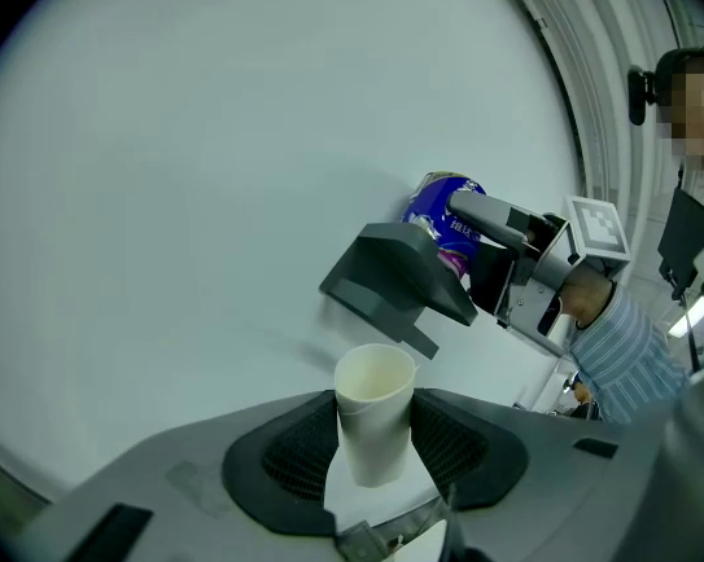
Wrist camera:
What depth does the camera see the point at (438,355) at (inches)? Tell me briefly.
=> The camera is separated from the point at (438,355) by 14.0 in.
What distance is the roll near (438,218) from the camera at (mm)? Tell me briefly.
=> The distance between the lens and the roll near (438,218) is 176 mm.
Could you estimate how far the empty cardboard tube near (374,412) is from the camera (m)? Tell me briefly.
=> The depth of the empty cardboard tube near (374,412) is 0.074 m.
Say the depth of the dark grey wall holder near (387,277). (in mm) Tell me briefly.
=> Looking through the camera, the dark grey wall holder near (387,277) is about 257 mm away.
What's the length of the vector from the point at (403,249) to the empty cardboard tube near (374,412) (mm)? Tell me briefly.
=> The distance from the point at (403,249) to the empty cardboard tube near (374,412) is 141 mm.
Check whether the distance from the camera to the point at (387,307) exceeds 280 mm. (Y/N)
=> N.
